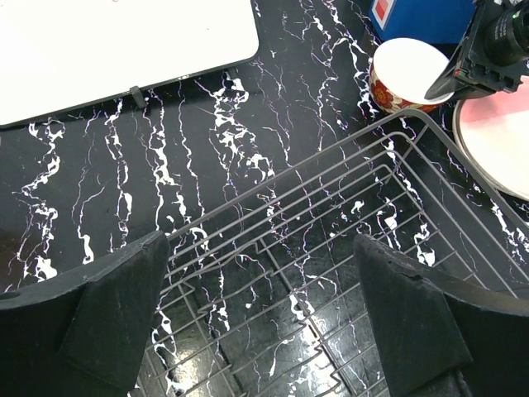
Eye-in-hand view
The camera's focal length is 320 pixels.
How far is the red flowered bowl at 407,65 from where the picture was taken? A rough figure will do. Answer in a sentence.
Answer: That's 437 mm.
By how much, and which way, is the red flowered bowl at 407,65 off to the side of the gripper? A rough figure will do. Tell me briefly.
Answer: For the red flowered bowl at 407,65: 193 mm right.
